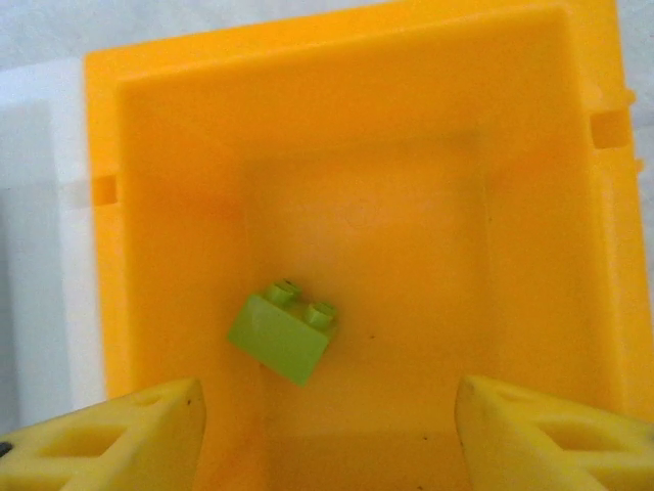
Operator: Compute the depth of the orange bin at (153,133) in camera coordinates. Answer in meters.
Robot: 0.106 m
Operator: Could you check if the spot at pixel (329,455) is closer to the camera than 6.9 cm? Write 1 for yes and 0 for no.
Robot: 0
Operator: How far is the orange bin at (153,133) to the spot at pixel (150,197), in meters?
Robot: 0.017 m
